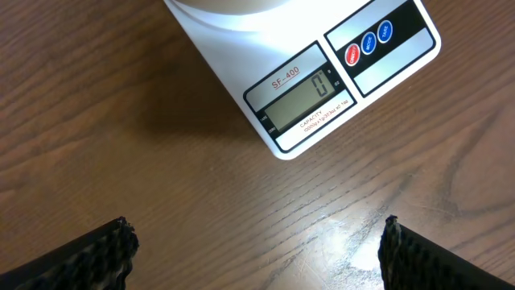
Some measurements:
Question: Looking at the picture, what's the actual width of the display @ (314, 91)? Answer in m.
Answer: I'd estimate 0.018m.

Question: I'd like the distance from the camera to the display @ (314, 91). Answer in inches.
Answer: I'd estimate 7.6in.

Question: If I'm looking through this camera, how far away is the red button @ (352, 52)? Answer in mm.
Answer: Somewhere near 191mm.

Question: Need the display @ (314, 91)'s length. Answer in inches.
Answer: Roughly 2.0in at its longest.

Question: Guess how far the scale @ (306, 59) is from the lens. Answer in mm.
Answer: 190mm from the camera.

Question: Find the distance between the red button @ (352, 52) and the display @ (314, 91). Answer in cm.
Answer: Estimated: 4.0cm.

